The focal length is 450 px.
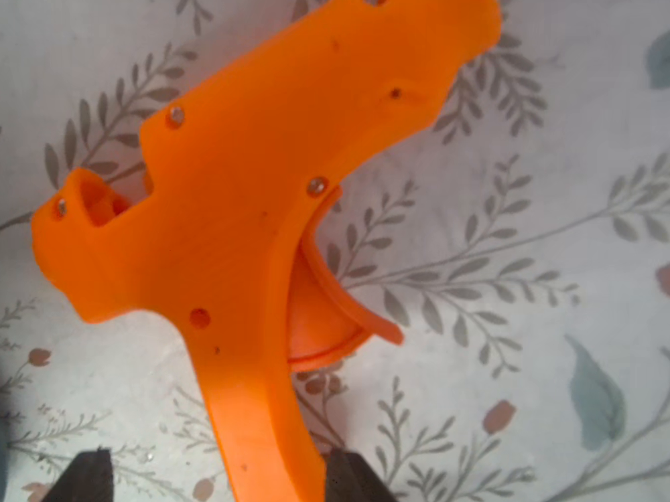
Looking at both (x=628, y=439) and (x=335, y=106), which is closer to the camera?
(x=335, y=106)

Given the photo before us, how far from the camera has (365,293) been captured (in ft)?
0.41

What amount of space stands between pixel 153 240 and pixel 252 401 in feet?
0.13

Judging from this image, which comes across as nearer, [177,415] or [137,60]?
[137,60]

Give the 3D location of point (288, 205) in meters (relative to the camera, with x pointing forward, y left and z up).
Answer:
(0.090, 0.010, 0.009)

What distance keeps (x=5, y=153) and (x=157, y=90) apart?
4.3cm

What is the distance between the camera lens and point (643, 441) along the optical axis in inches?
5.78

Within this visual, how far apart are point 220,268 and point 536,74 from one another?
8.1 cm

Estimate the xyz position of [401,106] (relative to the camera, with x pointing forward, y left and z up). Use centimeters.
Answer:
(9.0, -1.2, 2.6)

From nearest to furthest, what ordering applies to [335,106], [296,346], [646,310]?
[335,106] → [296,346] → [646,310]

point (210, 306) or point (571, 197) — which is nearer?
point (210, 306)

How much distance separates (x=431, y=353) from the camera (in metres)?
0.13

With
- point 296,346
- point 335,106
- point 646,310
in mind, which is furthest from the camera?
point 646,310

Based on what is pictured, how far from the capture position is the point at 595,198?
124 mm

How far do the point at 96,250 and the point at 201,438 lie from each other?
0.07 metres

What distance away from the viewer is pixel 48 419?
0.12 metres

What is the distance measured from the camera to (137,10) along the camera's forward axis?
0.09m

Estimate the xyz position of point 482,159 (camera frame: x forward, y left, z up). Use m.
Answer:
(0.118, -0.033, 0.020)

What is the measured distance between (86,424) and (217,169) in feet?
0.29

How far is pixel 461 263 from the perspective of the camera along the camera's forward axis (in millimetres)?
125

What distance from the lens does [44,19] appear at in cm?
9.1

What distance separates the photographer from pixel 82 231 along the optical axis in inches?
3.50
